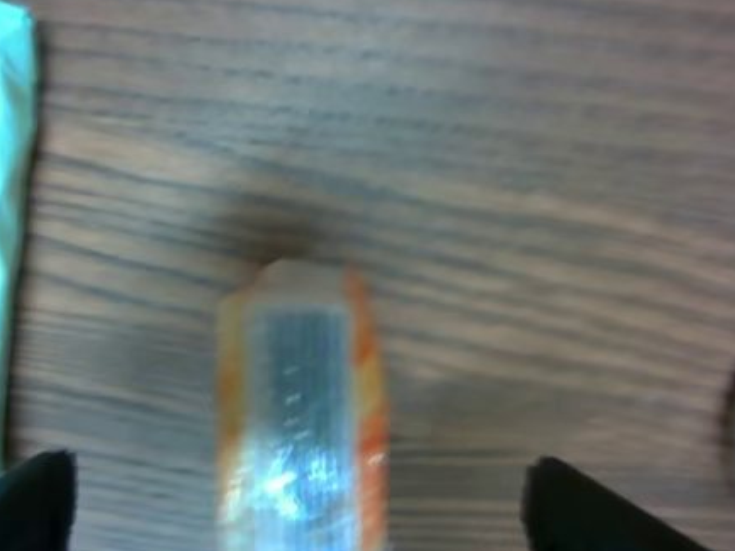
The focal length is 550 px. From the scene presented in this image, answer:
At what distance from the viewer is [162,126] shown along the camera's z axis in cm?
13.9

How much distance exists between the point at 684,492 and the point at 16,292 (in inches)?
7.92

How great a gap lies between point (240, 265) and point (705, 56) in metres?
0.139

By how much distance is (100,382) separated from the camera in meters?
0.143

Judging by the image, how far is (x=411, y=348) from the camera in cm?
15.6

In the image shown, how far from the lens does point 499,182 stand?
0.155 m

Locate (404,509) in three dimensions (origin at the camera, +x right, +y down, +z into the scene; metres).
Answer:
(0.010, 0.068, 0.161)

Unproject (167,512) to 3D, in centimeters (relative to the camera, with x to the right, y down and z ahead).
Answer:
(-5.7, 6.8, 15.0)

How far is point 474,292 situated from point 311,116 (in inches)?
2.58

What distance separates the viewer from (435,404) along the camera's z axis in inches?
6.27

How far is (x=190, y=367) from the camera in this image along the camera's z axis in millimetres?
147

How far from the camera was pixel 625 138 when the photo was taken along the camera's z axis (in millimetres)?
159

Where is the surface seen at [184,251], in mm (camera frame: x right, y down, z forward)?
(-49, -6, 143)

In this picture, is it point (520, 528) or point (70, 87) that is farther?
point (520, 528)

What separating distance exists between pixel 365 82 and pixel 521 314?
0.077m

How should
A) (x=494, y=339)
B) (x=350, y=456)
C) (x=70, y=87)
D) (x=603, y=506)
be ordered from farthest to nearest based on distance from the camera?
(x=494, y=339)
(x=70, y=87)
(x=350, y=456)
(x=603, y=506)

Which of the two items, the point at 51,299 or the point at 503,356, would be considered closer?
the point at 51,299

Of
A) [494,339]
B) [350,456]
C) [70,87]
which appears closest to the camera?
[350,456]

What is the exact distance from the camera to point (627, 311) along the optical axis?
16.5 centimetres

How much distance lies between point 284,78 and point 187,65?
2.5cm

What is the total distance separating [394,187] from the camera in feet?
0.494

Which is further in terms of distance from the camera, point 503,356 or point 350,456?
point 503,356
